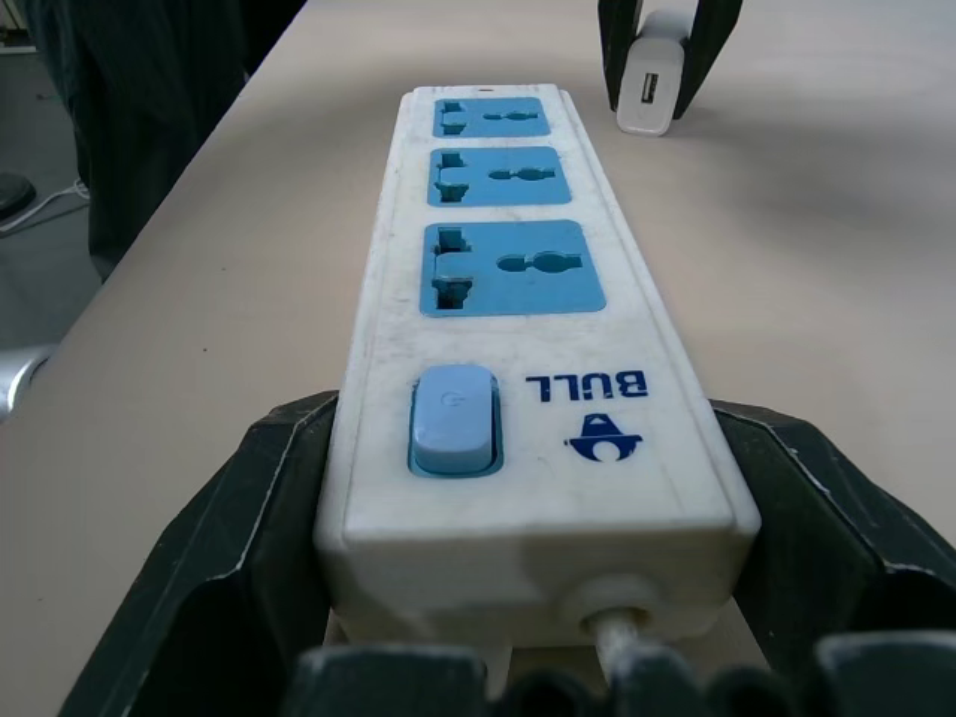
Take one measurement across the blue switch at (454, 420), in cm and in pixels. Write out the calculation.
Real size: about 1.0 cm
Edges: (413, 420), (495, 420)
Size in pixels = 495 - 413 = 82 px
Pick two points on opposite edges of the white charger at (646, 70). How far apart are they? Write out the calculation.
Real size: about 2.0 cm
Edges: (625, 67), (679, 76)
Size in pixels = sqrt((679 - 625)^2 + (76 - 67)^2) = 55 px
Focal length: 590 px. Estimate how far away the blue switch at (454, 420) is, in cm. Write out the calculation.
Distance = focal length * real size / size in pixels = 590 * 1.0 / 82 = 7.2 cm
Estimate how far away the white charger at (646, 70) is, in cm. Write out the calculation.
Distance = focal length * real size / size in pixels = 590 * 2.0 / 55 = 21.5 cm
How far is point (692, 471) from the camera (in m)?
0.072
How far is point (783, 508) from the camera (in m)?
0.067
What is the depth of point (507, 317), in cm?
9.5
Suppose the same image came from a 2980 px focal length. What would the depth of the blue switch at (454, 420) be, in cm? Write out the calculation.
Distance = focal length * real size / size in pixels = 2980 * 1.0 / 82 = 36.3 cm
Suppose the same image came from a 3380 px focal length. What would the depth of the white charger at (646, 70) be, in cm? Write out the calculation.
Distance = focal length * real size / size in pixels = 3380 * 2.0 / 55 = 122.9 cm
